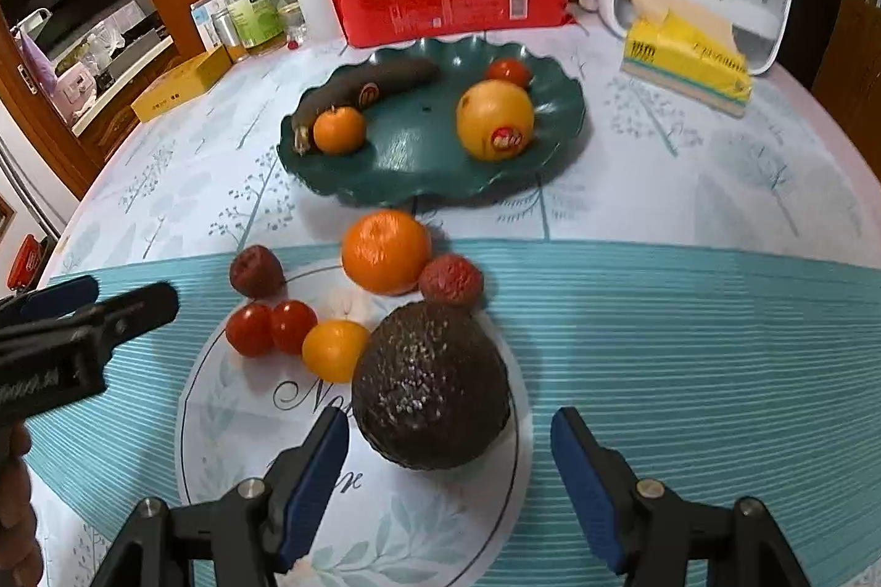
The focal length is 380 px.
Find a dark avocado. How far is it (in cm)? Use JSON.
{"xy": [430, 386], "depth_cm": 12.1}
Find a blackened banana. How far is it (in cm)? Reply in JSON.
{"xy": [368, 90], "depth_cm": 27.2}
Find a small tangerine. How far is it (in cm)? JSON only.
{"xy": [339, 131], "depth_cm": 23.7}
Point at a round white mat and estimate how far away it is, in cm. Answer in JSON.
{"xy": [387, 556], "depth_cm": 14.0}
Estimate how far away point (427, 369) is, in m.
0.123
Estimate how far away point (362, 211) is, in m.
0.234
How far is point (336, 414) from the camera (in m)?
0.102
